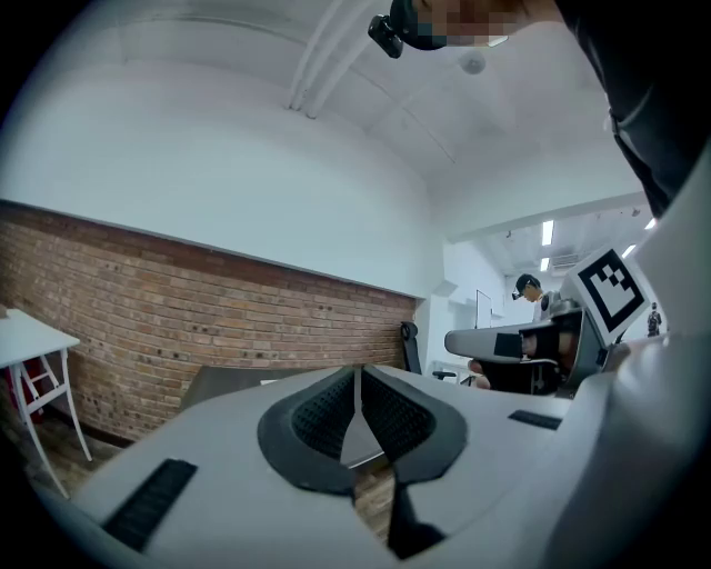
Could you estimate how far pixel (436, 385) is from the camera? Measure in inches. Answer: 2.9 in
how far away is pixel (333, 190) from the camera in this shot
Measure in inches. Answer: 47.1 in
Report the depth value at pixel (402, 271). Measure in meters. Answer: 1.555 m
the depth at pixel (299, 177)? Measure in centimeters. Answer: 103.9 cm
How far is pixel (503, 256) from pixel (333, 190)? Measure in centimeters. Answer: 499.5 cm
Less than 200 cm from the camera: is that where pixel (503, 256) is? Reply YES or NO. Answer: NO
